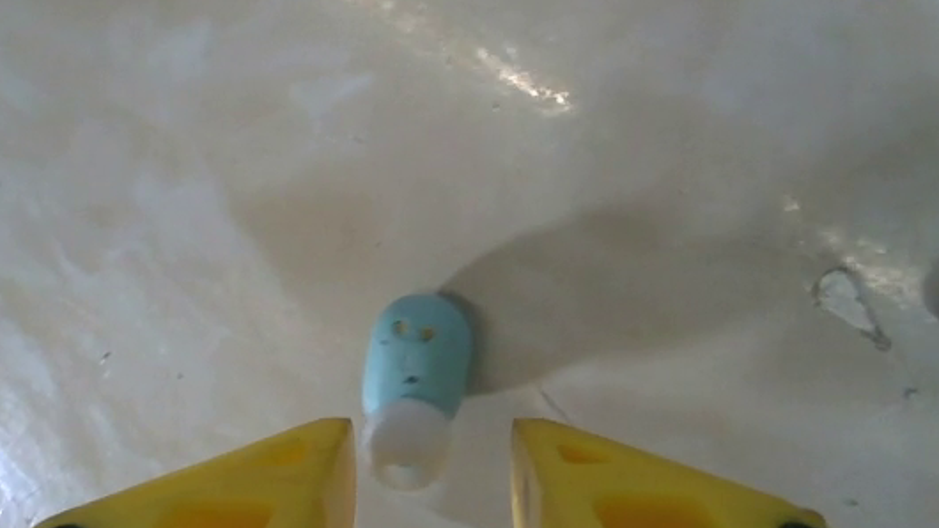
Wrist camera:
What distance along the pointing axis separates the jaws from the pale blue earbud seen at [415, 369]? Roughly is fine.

11 mm

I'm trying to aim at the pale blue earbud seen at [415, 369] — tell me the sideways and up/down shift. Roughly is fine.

3 mm to the left and 5 mm up

